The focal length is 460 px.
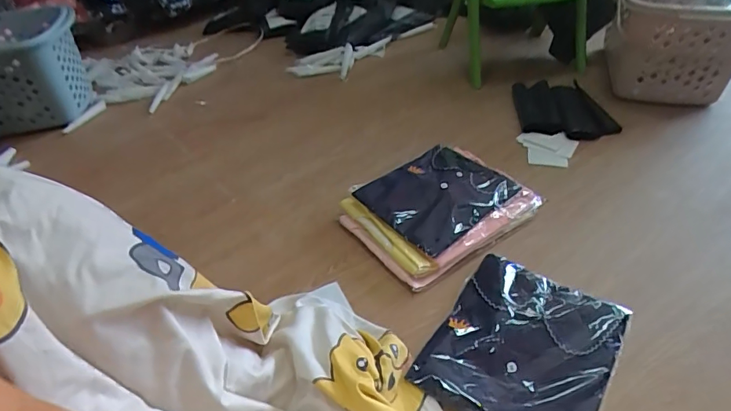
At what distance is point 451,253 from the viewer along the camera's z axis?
758mm

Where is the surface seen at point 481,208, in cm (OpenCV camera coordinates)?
(20.3, 0.5, 80.9)

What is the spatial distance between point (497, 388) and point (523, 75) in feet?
2.948

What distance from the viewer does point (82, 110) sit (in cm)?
126.8

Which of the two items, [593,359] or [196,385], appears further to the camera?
[593,359]

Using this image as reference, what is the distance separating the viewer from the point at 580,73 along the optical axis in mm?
1225

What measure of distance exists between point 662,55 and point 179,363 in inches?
43.83

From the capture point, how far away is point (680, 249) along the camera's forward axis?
29.91 inches

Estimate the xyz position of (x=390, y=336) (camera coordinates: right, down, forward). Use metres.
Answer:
(0.035, 0.181, 0.640)

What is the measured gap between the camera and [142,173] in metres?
1.103

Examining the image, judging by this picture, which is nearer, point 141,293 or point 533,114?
point 141,293

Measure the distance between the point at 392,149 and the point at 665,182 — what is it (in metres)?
0.551

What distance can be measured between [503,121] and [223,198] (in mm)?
642

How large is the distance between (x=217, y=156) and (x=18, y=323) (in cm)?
73.0

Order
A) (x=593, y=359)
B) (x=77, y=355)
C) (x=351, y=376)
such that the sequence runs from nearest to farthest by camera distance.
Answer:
(x=77, y=355) < (x=351, y=376) < (x=593, y=359)

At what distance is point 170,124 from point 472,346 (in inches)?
38.31

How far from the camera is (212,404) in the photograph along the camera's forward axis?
17.82 inches

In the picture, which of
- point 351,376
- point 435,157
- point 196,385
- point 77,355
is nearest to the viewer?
point 77,355

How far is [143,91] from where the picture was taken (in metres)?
1.305

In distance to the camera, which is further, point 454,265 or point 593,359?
point 454,265

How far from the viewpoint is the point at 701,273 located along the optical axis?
72.2cm

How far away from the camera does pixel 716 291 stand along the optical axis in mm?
693

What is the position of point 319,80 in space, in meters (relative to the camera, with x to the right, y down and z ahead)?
(-0.136, -0.370, 1.357)
